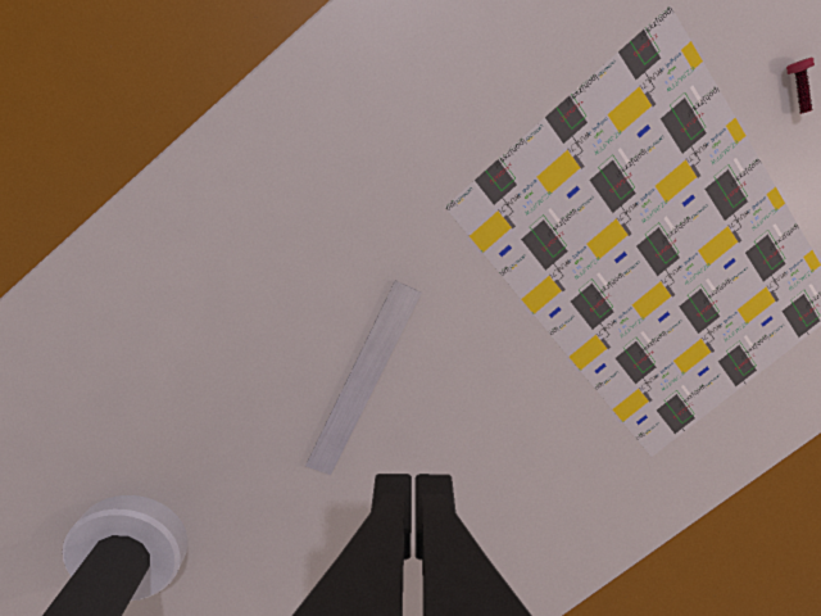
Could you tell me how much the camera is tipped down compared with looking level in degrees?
74
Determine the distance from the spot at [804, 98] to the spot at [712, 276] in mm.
141
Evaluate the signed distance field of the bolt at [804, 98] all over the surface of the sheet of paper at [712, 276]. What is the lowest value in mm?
37
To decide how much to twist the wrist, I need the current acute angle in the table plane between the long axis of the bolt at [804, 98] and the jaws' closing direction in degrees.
68
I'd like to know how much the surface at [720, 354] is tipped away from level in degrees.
0
